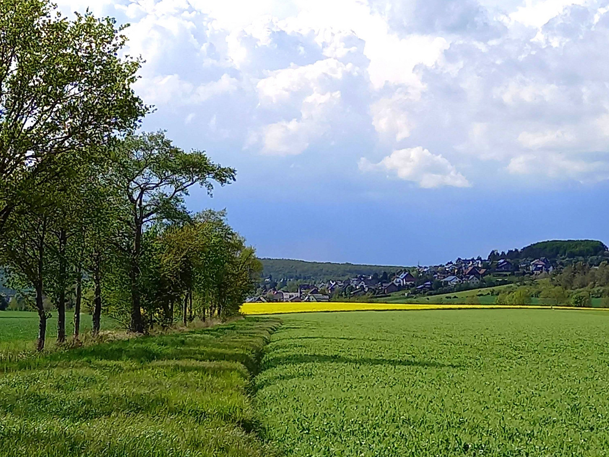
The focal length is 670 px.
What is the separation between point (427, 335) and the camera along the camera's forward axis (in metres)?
44.2

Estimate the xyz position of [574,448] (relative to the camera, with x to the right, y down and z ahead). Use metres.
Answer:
(4.58, 3.74, 11.17)

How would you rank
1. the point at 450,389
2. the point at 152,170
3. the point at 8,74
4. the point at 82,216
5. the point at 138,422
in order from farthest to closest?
the point at 152,170, the point at 82,216, the point at 8,74, the point at 450,389, the point at 138,422

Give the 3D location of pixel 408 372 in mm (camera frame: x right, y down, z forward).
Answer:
(3455, 4757, 21941)

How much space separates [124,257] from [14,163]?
53.7 feet

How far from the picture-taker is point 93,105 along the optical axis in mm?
23623

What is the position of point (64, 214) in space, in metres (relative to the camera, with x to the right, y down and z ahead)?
(-9.63, -0.55, 27.24)

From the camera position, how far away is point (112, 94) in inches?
947

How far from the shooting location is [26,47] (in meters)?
22.4

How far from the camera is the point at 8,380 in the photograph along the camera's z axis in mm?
14928

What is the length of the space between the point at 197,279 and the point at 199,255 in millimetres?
2104

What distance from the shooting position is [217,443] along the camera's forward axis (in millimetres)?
10438

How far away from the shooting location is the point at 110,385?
14.9 metres

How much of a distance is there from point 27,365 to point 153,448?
423 inches

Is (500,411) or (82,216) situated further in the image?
(82,216)

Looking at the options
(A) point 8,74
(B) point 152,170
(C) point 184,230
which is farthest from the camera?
(C) point 184,230

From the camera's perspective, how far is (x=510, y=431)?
1248cm

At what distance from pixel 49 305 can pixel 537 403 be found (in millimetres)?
25553

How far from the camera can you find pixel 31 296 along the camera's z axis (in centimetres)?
3009

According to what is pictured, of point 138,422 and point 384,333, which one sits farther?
point 384,333

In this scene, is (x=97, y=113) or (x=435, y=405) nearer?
(x=435, y=405)

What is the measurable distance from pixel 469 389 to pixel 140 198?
28.2 meters

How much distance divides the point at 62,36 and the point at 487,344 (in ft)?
83.9
